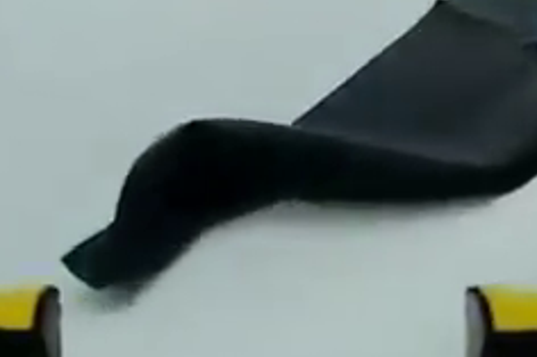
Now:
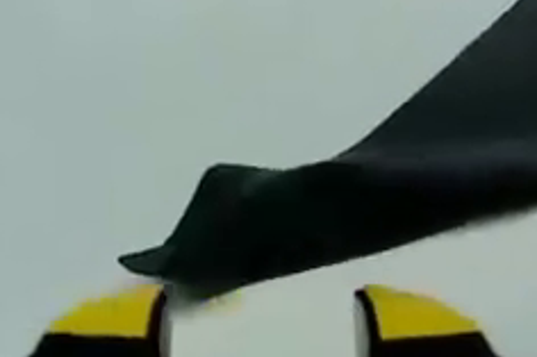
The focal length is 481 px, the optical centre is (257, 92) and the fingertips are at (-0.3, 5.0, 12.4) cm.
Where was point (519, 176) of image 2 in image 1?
[439, 179]
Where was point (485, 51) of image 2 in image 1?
[396, 61]
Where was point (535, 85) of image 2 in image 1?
[449, 94]
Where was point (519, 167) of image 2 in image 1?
[439, 170]
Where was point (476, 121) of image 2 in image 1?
[394, 126]
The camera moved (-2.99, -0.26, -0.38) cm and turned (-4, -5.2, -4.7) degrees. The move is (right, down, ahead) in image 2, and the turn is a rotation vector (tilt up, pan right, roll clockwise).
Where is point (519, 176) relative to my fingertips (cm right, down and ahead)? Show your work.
Match in image 1: (439, 179)
Lens distortion: too large to triangulate
Depth by eye ≈ 19.6 cm
Right of the camera ≈ 12.1 cm
Down from the camera ≈ 3.9 cm
From the fingertips = (right, down, depth) - fingertips = (12.1, 3.9, 19.6) - (-0.3, 5.0, 12.4) = (12.4, -1.1, 7.2) cm
Between the fingers? no
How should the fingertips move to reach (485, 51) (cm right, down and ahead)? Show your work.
Match in image 1: (396, 61)
Lens distortion: too large to triangulate
Depth by eye ≈ 27.4 cm
Right of the camera ≈ 14.2 cm
Down from the camera ≈ -2.5 cm
From the fingertips = (right, down, depth) - fingertips = (14.2, -2.5, 27.4) - (-0.3, 5.0, 12.4) = (14.5, -7.5, 15.0) cm
Between the fingers? no
